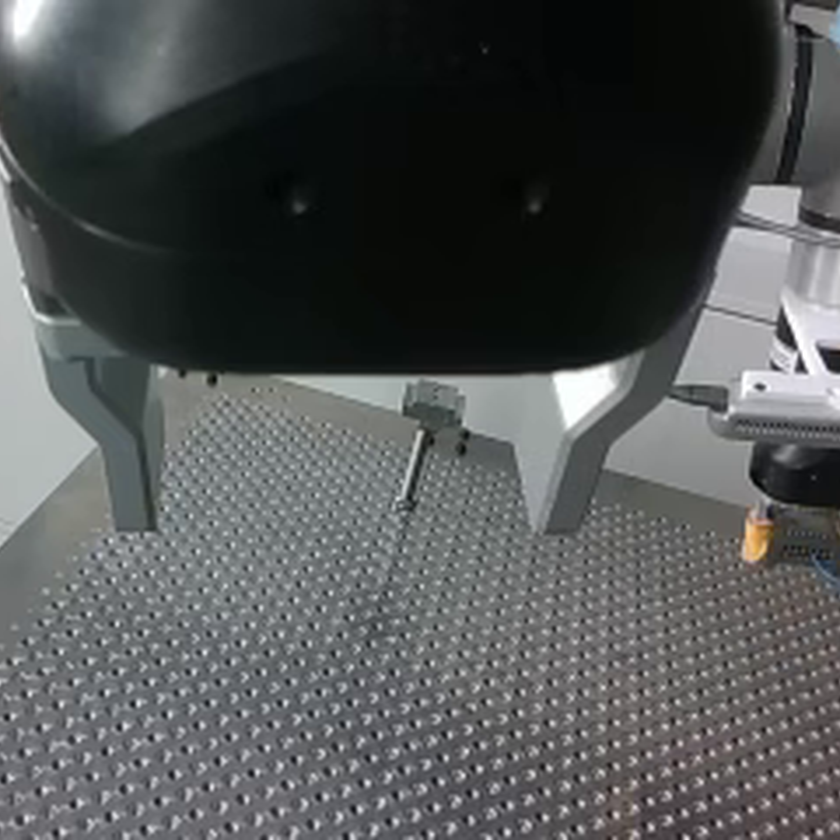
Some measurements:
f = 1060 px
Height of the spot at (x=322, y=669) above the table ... 0 millimeters
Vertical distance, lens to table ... 464 millimeters
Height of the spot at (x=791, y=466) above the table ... 187 millimeters
